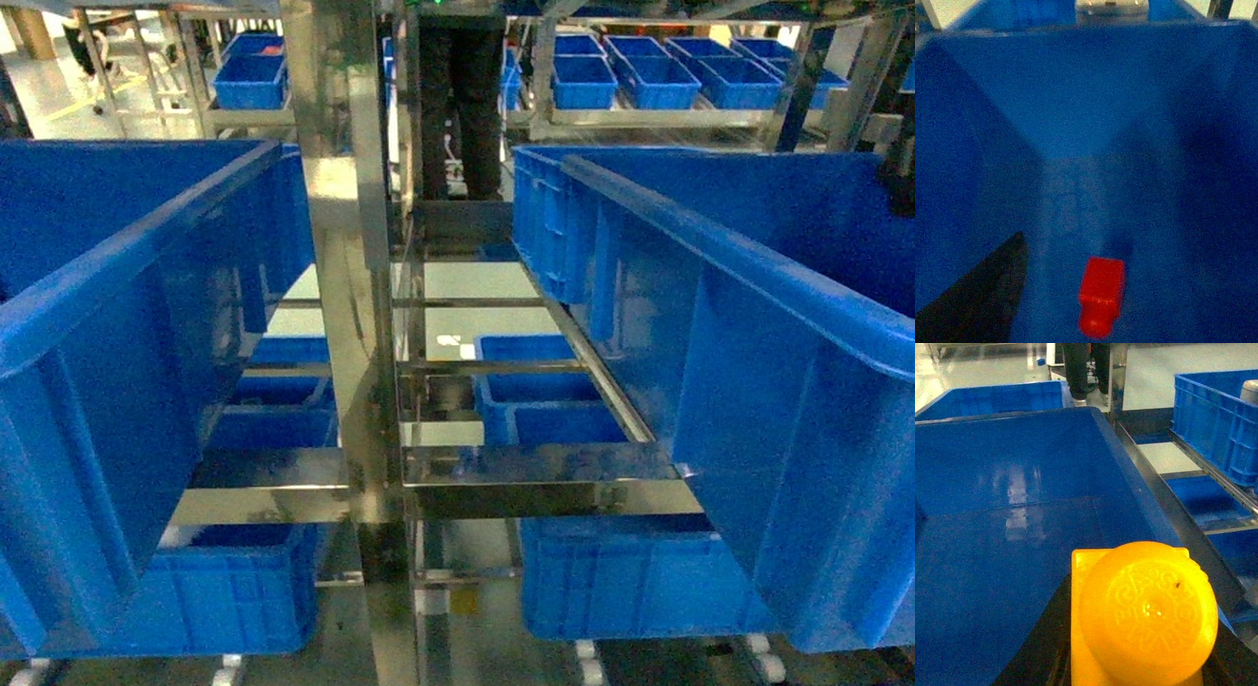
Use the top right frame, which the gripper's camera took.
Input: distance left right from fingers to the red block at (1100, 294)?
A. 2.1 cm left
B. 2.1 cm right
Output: A
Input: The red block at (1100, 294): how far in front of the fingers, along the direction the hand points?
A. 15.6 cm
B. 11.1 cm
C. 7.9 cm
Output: C
